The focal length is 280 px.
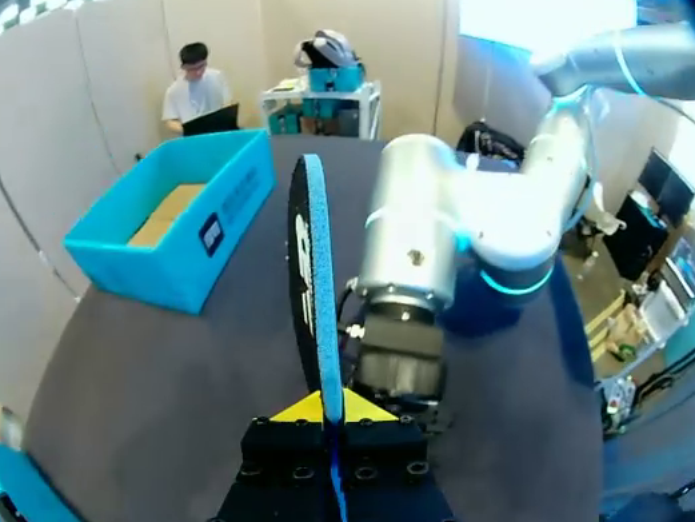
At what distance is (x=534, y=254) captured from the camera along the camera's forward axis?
0.22 meters

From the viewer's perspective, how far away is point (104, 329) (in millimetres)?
353

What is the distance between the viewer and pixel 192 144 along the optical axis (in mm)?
568

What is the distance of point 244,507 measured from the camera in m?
0.05

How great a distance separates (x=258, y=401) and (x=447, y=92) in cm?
216.5

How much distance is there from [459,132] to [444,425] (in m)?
2.17

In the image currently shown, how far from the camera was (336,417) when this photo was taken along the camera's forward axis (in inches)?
3.63

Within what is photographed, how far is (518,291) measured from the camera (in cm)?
27.3

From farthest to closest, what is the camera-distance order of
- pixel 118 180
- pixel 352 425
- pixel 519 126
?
pixel 519 126
pixel 118 180
pixel 352 425

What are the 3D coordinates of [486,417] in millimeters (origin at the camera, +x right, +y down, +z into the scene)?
(175, 189, 281)

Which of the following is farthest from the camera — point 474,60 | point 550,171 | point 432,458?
point 474,60

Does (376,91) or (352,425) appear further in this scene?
(376,91)

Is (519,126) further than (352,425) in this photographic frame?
Yes

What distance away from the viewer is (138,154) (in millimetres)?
1525

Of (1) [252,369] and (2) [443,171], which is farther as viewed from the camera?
(1) [252,369]

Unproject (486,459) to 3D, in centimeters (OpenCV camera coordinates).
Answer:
(16.8, 22.9, 24.2)

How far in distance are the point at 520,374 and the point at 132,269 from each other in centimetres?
56.9

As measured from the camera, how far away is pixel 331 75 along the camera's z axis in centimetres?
145.1

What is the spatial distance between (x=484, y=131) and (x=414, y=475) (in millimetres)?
1688

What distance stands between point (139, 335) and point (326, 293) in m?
0.43

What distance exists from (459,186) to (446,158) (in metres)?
0.04

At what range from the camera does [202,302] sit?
1.283 feet

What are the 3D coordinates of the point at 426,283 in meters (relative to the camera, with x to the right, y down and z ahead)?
(0.067, 0.018, 0.232)
